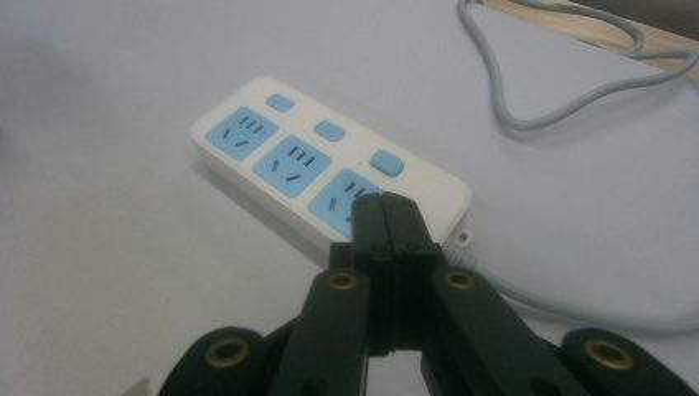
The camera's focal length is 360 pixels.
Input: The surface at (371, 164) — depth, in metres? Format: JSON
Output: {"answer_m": 0.202}
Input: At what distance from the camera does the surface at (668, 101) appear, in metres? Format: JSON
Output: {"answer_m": 0.266}
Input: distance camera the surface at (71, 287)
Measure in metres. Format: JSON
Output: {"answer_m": 0.199}
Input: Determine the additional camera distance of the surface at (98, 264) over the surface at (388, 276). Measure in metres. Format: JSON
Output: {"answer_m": 0.123}
